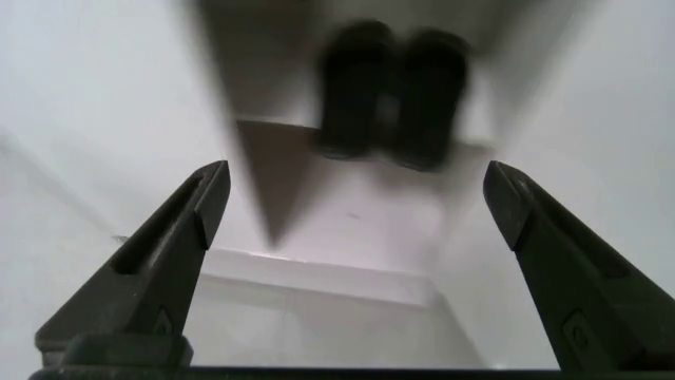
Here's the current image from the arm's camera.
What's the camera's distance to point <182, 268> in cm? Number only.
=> 9.0
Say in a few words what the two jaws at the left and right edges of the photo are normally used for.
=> Grasping and holding objects
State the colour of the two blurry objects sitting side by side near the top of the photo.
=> The two objects are black.
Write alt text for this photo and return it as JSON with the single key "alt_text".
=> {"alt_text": "Blurry view between two gripper fingers of a pair of dark objects side by side in a pale, box-like space."}
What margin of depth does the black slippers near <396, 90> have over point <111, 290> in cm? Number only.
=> 24.3
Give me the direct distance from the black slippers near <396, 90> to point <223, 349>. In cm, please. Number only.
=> 46.7
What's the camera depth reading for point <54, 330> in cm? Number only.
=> 6.2
